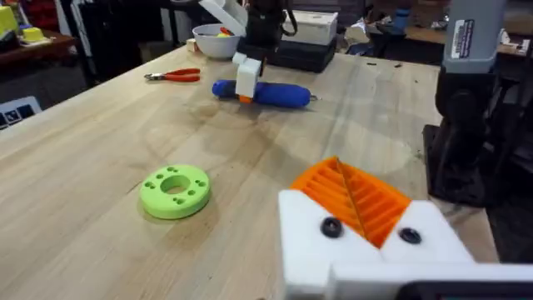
the green disc vs the white bowl farther	The white bowl.
gripper opening for the green disc	0.086 meters.
the green disc near <175, 188> / the screwdriver near <281, 95> distance	0.293 meters.
